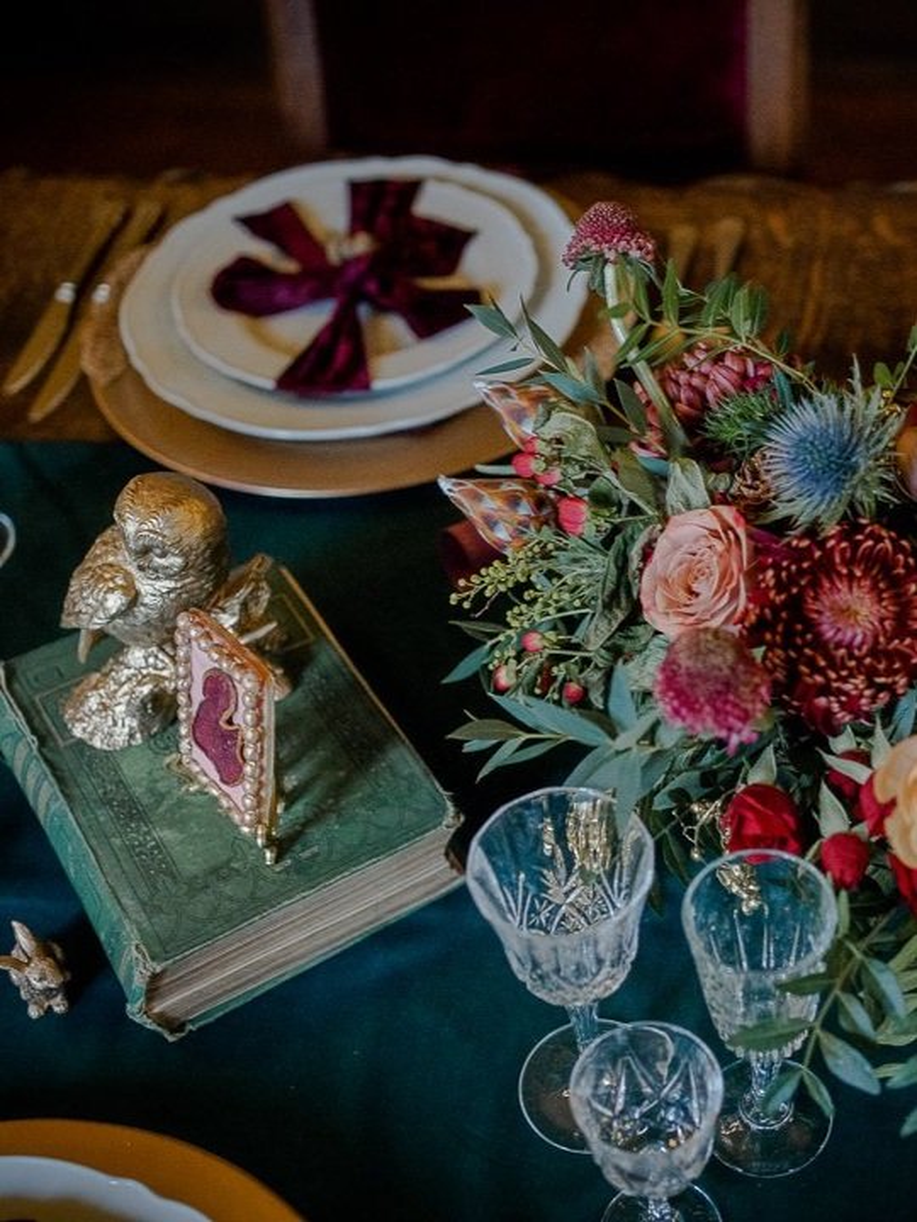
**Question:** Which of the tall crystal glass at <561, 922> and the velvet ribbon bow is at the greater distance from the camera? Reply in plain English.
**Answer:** Comparing how far the tall crystal glass at <561, 922> and the velvet ribbon bow are from the camera, the farther is the velvet ribbon bow.

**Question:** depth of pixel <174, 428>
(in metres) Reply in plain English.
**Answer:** The camera is separated from pixel <174, 428> by 1.38m.

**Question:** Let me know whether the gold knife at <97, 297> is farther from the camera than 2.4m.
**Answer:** No.

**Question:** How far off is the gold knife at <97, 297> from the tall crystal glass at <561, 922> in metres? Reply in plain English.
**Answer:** Measured point to point, the tall crystal glass at <561, 922> and the gold knife at <97, 297> are 0.56m apart.

